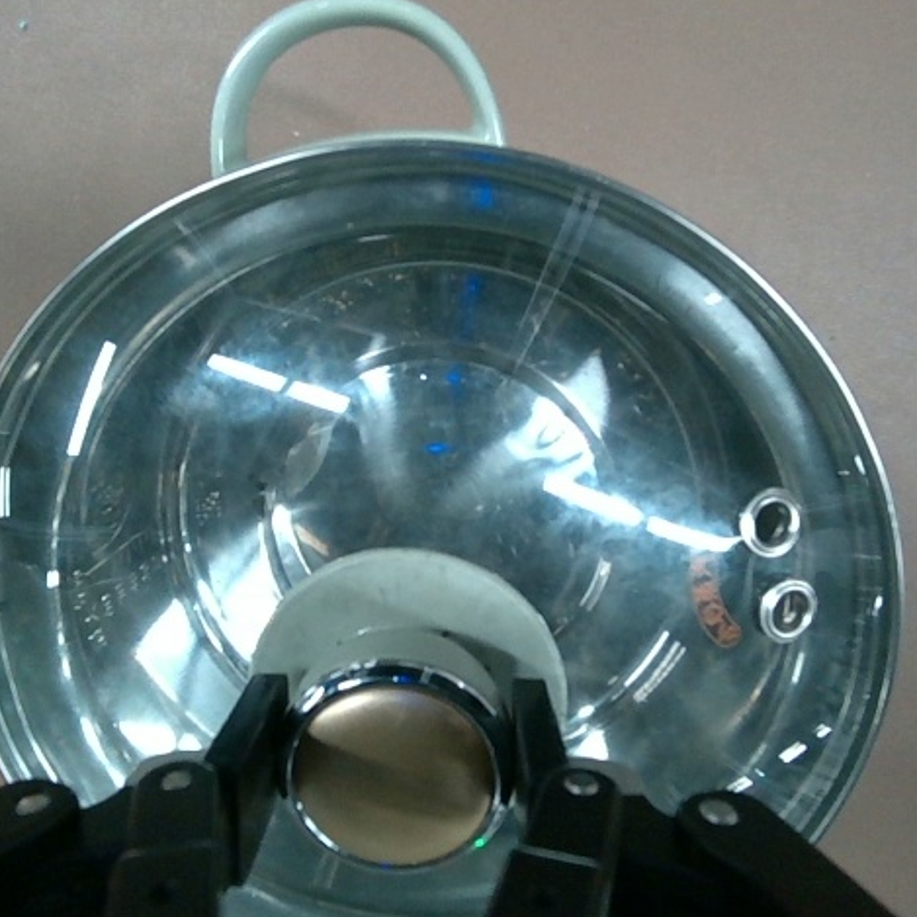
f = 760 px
Input: Width of the tan knob at pixel x=392, y=763 please. Answer in centimetres.
Output: Close to 3.7 cm.
Input: Could you estimate how far the tan knob at pixel x=392, y=763 is from the camera in centimetres?
Output: Approximately 13.4 cm.
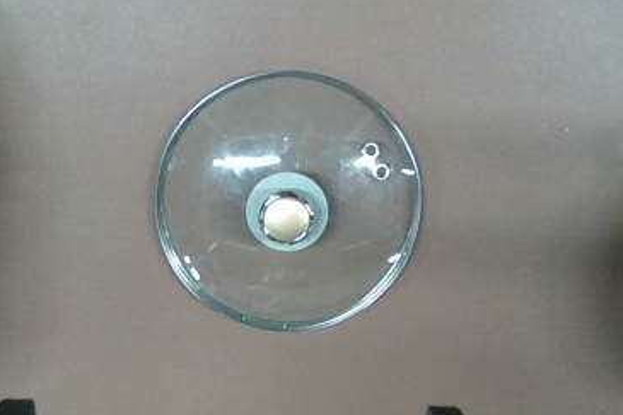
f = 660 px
Input: Width of the lid at pixel x=291, y=221 please. Answer in centimetres.
Output: Close to 23.9 cm.
Input: Could you estimate how far the lid at pixel x=291, y=221 is from the camera in centimetres?
Output: Approximately 54.1 cm.
